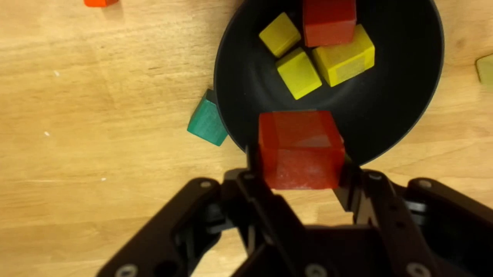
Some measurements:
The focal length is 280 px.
Question: the red block at pixel (304, 150), width
Roughly is fine.
Answer: 4 cm

Question: Measure how far the green block at pixel (208, 119) and the red block at pixel (304, 150) are from each other. Roughly is fine.
Answer: 15 cm

Question: Need the farther of the red block at pixel (304, 150) and the green block at pixel (208, 119) from the camera.
Answer: the green block

Question: Compute the depth of the bowl in camera coordinates. Roughly is fine.
Answer: 24 cm

